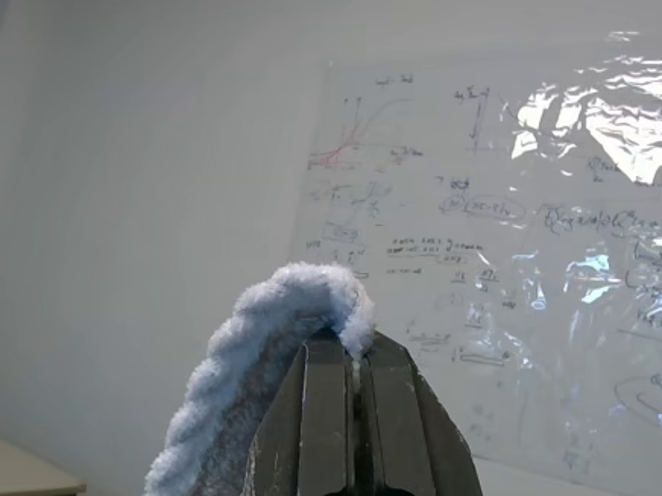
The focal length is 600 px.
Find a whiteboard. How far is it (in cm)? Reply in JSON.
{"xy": [554, 222], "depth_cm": 128.1}
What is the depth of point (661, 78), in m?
1.235
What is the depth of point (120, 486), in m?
1.755
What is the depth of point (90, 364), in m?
1.902
